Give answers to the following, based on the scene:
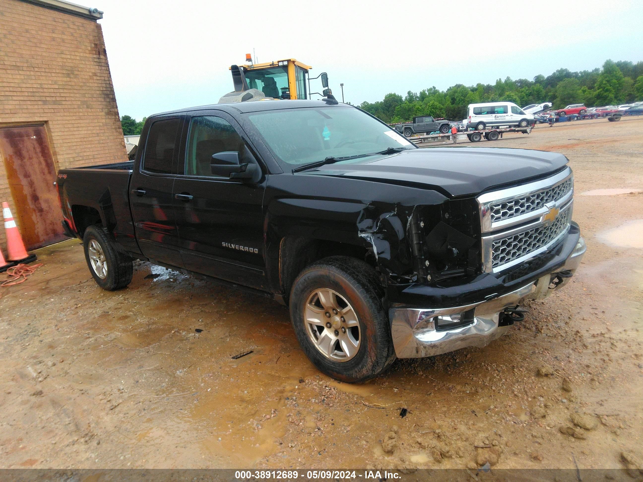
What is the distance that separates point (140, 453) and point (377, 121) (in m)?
3.60

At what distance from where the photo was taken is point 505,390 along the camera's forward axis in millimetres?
2986

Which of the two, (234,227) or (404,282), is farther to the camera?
(234,227)

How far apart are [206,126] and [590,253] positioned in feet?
15.1

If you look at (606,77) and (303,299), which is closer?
(303,299)

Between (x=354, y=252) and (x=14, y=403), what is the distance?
2836 mm

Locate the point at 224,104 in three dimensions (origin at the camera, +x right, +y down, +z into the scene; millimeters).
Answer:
(-873, -1231, 4027)

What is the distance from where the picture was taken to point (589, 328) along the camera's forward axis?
3658mm

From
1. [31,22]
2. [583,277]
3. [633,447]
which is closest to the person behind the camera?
[633,447]

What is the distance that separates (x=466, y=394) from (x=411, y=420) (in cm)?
47

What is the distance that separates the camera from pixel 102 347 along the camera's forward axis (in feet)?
13.8

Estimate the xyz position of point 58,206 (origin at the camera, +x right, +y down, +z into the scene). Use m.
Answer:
(-5.38, -0.71, 9.15)

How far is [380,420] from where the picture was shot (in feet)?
9.21

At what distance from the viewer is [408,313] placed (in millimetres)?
2637

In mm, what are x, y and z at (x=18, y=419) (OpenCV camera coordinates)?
(-2170, 1278, 3199)

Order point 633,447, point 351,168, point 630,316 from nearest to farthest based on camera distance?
point 633,447, point 351,168, point 630,316

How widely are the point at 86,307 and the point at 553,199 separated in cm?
503

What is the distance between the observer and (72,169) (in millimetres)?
5703

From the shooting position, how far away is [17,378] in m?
3.76

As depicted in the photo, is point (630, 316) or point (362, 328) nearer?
point (362, 328)

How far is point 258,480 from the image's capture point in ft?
7.97

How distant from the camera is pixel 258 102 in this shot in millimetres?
4078

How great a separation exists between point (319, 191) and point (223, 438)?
5.54 feet
